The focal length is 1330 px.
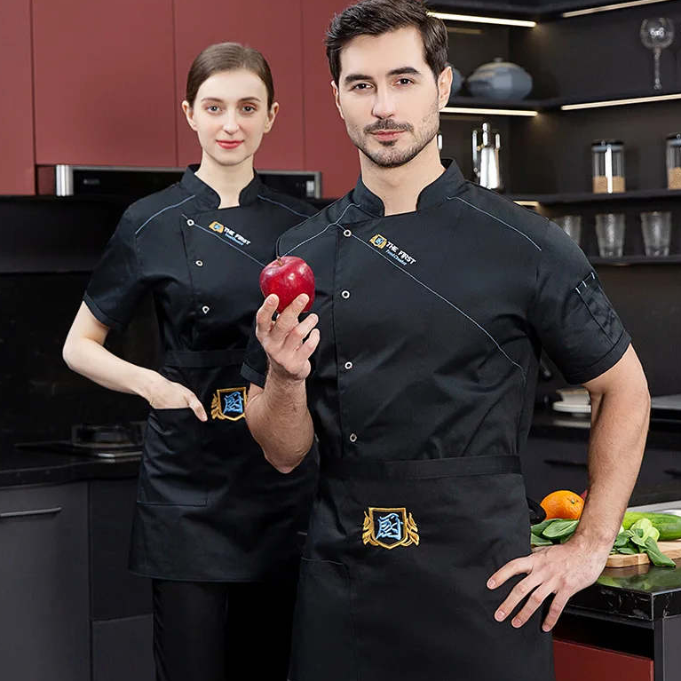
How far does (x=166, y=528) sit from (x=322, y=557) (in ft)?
2.42

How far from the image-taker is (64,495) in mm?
3213

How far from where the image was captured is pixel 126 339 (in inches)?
154

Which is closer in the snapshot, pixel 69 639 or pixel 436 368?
pixel 436 368

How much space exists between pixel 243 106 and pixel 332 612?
1.08 meters

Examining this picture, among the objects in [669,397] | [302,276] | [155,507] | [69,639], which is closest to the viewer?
[302,276]

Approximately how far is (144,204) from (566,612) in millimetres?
1188

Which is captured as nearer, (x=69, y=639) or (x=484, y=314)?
(x=484, y=314)

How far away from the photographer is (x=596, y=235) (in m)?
4.69

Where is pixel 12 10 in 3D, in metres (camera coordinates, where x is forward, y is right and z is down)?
(3.32, -0.82, -0.83)

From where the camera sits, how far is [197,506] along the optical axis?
7.99 ft

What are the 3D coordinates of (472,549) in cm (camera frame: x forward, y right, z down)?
(167, 17, 26)

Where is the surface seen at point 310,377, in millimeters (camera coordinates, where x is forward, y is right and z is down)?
(1805, -41, 51)

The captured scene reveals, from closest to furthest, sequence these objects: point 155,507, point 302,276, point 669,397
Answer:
1. point 302,276
2. point 155,507
3. point 669,397

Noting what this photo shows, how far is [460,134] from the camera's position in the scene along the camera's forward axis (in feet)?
15.7

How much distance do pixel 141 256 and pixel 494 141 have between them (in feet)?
7.40

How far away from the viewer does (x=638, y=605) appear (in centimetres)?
173

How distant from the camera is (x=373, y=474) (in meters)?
1.72

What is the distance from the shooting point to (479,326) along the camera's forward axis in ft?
5.58

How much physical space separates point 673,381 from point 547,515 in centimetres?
244

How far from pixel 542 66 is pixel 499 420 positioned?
3380mm

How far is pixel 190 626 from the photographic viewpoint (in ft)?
7.76

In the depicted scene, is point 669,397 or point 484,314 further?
point 669,397
